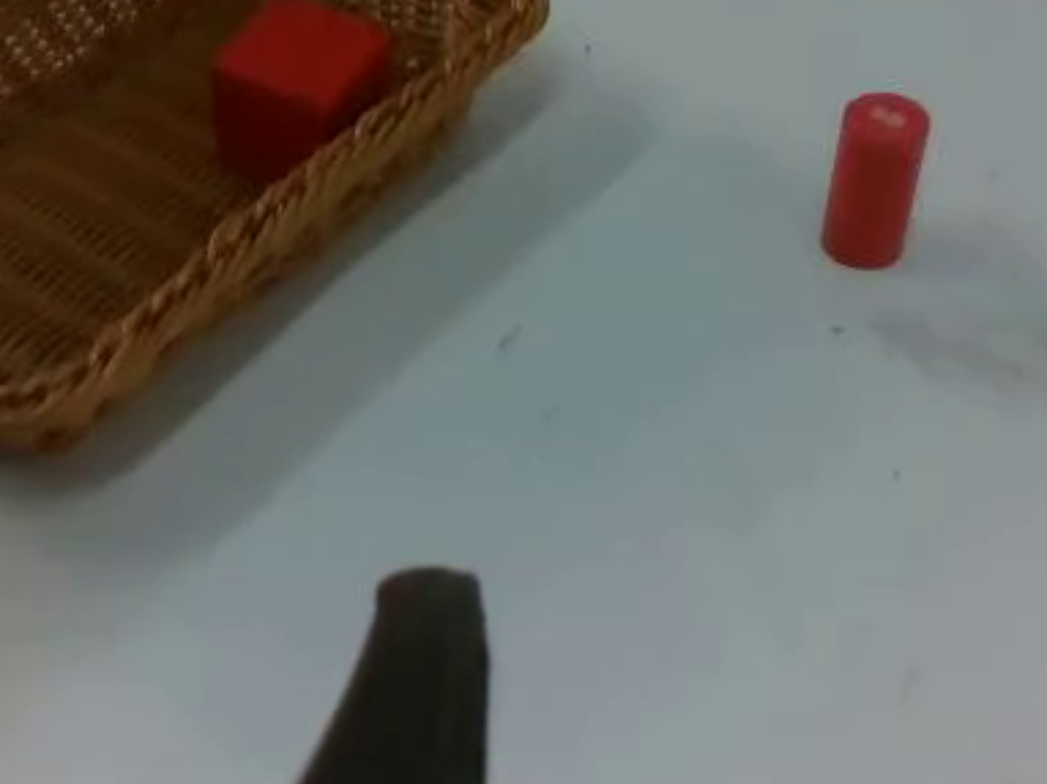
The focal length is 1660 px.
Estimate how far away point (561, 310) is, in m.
0.59
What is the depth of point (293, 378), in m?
0.58
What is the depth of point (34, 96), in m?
0.67
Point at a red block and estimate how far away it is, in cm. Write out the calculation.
Location: (307, 64)
Opposite edges: (219, 153), (357, 15)
Apparent span = √((357 − 219)² + (153 − 15)²) = 195 px
True span ≈ 7.4 cm
Depth = focal length × true span / apparent span = 1660 × 7.4 / 195 = 63.0 cm
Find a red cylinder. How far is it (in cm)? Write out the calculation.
Location: (884, 129)
Opposite edges: (857, 265), (892, 93)
Apparent span = √((892 − 857)² + (265 − 93)²) = 176 px
True span ≈ 6.5 cm
Depth = focal length × true span / apparent span = 1660 × 6.5 / 176 = 61.3 cm
